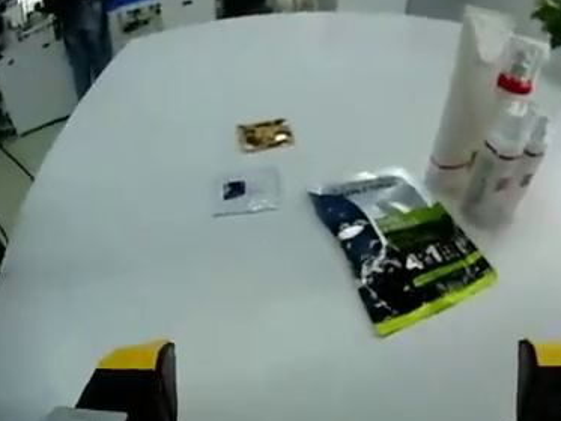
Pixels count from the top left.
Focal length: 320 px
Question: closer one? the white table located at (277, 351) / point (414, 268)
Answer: The white table located at (277, 351), by the look of it.

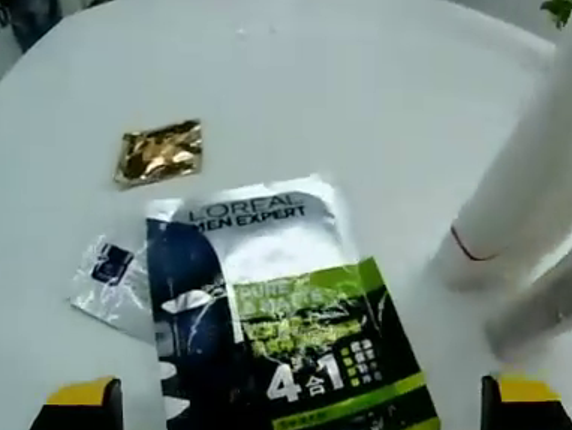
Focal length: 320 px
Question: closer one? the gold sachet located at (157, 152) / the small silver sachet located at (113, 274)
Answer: The small silver sachet, by the look of it.

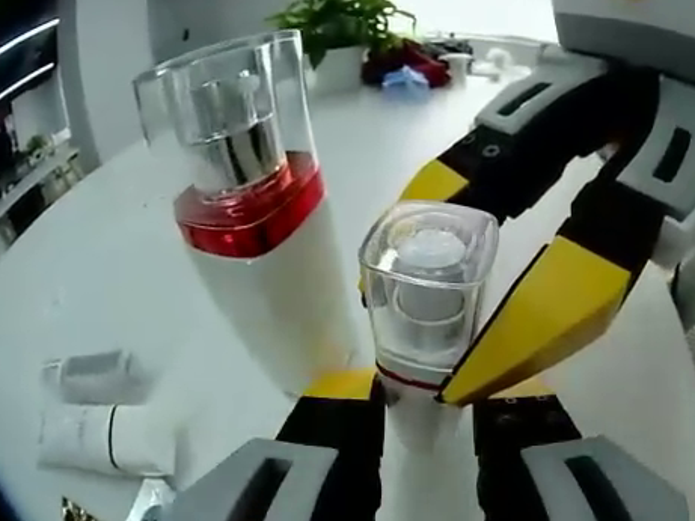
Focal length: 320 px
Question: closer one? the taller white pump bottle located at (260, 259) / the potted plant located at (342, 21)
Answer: The taller white pump bottle, by the look of it.

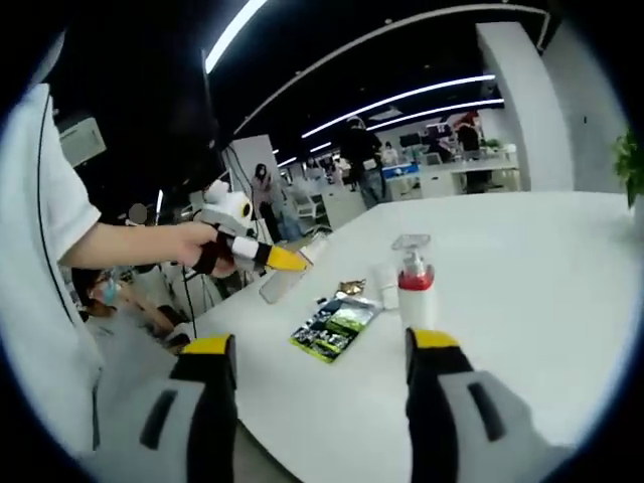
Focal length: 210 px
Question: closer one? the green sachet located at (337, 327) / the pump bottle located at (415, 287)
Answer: The pump bottle, by the look of it.

